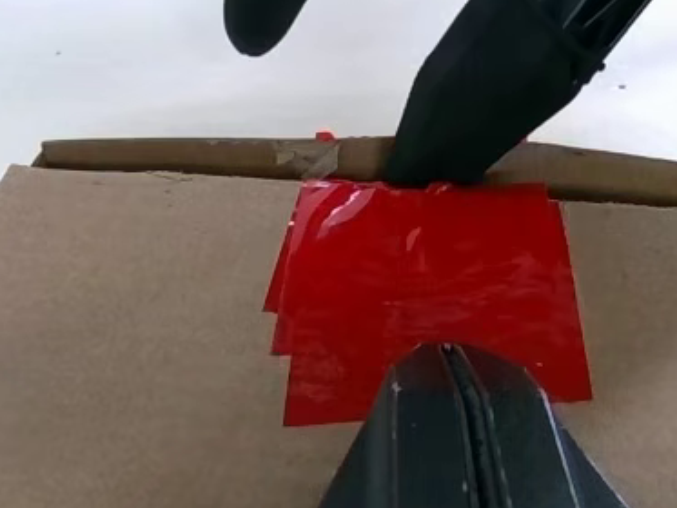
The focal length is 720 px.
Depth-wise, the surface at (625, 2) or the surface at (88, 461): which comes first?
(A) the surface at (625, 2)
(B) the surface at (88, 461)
(B)
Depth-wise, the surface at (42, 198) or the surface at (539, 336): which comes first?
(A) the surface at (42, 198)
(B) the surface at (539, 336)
(B)
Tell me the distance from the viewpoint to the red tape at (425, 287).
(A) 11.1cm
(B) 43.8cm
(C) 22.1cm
(A)
